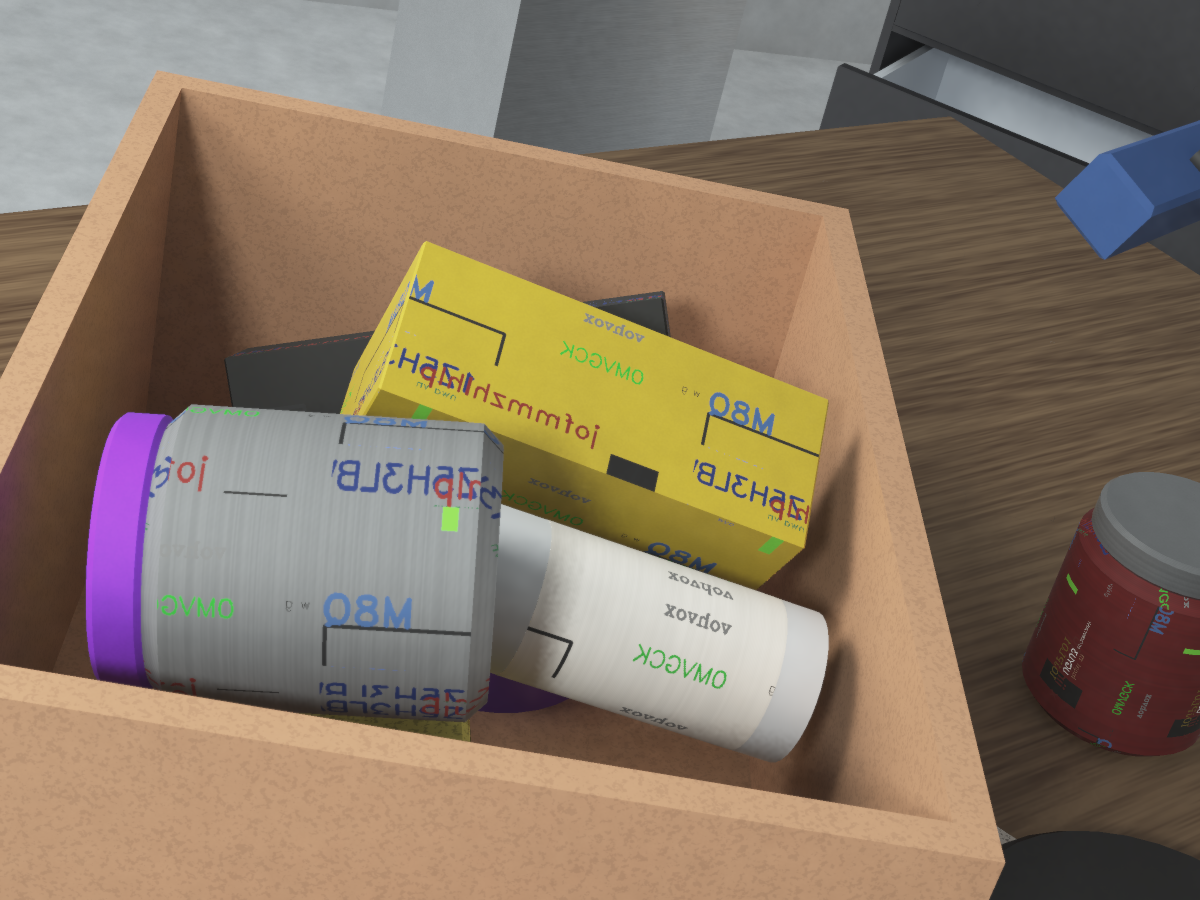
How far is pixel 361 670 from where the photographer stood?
0.543 m

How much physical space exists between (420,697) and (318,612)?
4.0 centimetres

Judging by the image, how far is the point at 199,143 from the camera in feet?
2.737

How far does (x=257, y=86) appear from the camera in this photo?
9.606ft

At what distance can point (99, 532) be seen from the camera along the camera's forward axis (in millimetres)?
534

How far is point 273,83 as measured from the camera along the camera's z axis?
9.676ft

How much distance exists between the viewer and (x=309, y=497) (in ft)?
1.765

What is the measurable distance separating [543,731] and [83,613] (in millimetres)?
189

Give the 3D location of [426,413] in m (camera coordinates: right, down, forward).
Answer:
(-0.057, -0.012, 0.651)

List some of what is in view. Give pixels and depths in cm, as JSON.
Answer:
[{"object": "jar", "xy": [297, 560], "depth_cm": 53.3}, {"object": "bottle", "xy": [653, 639], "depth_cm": 63.3}]

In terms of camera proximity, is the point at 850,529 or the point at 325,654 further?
the point at 850,529

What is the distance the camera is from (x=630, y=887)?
0.531 m

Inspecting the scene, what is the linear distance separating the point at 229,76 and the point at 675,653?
2.450m

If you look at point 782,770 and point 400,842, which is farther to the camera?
point 782,770

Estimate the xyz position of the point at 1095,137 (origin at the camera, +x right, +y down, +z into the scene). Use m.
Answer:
(0.453, -0.286, 1.814)

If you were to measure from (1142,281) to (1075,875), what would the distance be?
0.628 meters

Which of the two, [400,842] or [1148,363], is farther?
[1148,363]

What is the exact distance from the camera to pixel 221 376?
895mm
